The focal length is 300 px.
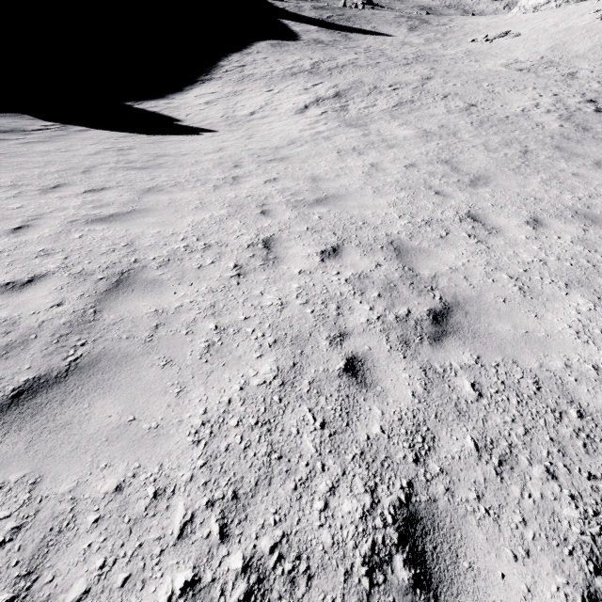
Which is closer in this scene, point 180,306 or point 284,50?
point 180,306

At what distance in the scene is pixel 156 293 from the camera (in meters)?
3.77

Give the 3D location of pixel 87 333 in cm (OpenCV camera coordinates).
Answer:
(-221, 34, 311)

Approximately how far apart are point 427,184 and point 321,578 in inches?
311

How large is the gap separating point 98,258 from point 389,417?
438 cm

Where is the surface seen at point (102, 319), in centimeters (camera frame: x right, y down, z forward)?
(-217, 20, 330)

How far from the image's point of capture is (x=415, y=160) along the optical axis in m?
9.29

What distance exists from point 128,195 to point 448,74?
2539cm

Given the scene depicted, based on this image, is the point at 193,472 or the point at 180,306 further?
the point at 180,306

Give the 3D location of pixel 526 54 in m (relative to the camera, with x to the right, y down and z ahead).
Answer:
(21.28, -23.33, 28.44)

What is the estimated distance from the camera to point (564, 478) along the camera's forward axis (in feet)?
7.18

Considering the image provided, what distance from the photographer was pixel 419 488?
81.9 inches

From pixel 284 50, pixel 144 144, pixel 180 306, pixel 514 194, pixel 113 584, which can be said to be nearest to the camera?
pixel 113 584

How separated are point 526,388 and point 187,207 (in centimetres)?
631

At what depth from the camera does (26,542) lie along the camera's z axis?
174 cm

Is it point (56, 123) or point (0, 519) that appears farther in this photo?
point (56, 123)

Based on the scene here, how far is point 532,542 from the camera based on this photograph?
1.87 m

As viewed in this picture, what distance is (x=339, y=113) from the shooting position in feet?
52.7

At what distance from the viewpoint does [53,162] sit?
8.88m

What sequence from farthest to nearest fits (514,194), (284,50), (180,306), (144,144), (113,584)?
(284,50) > (144,144) > (514,194) > (180,306) > (113,584)

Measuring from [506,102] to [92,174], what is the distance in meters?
18.8

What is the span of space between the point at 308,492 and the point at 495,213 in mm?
6362

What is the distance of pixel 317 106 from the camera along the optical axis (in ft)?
58.0
